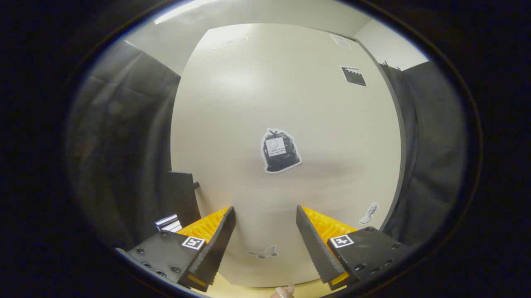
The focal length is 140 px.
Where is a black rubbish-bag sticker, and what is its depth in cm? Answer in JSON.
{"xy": [281, 155], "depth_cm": 14.2}
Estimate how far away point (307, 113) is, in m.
0.141
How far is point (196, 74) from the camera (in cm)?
13.7
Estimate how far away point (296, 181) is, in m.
0.143
